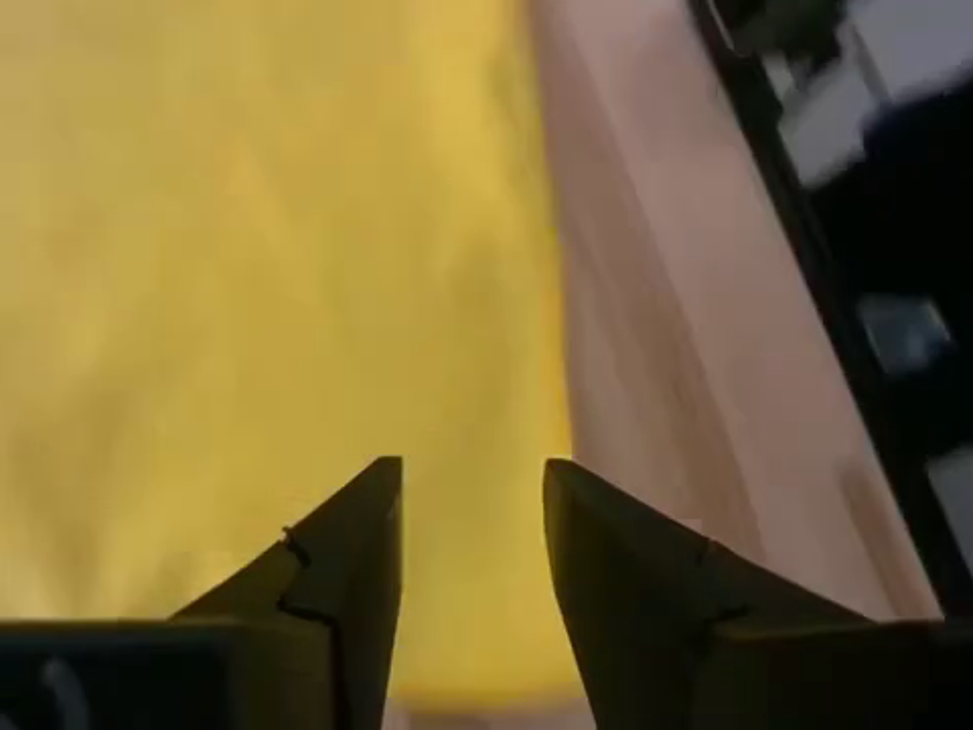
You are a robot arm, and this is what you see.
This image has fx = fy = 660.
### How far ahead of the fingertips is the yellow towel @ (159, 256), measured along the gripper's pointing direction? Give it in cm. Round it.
Roughly 7 centimeters

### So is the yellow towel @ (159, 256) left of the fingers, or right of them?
Left

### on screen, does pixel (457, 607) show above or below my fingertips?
Below

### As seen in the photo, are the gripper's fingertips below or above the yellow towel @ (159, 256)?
Below

